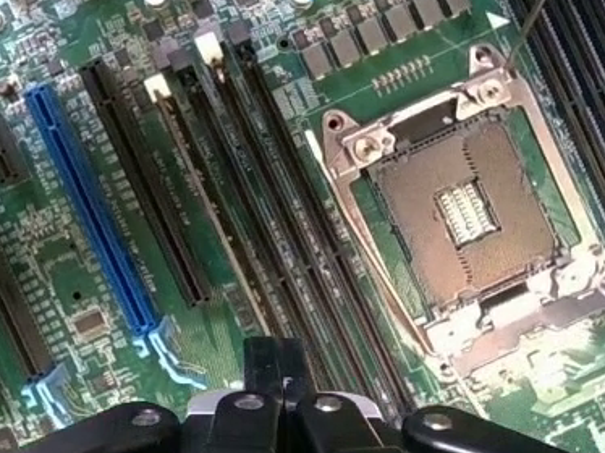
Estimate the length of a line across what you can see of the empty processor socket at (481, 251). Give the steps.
True size ≈ 8.6 cm
Edge pixels: (418, 102), (518, 337)
Size in pixels = √((518 - 418)² + (337 - 102)²) = 255 px
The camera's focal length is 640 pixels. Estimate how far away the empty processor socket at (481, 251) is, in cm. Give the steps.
Distance = focal length · true size / size in pixels = 640 · 8.6 / 255 = 21.6 cm
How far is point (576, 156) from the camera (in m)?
0.22
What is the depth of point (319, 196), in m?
0.22
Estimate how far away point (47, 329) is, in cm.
22.3
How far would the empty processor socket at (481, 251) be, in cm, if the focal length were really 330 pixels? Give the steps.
Distance = focal length · true size / size in pixels = 330 · 8.6 / 255 = 11.1 cm
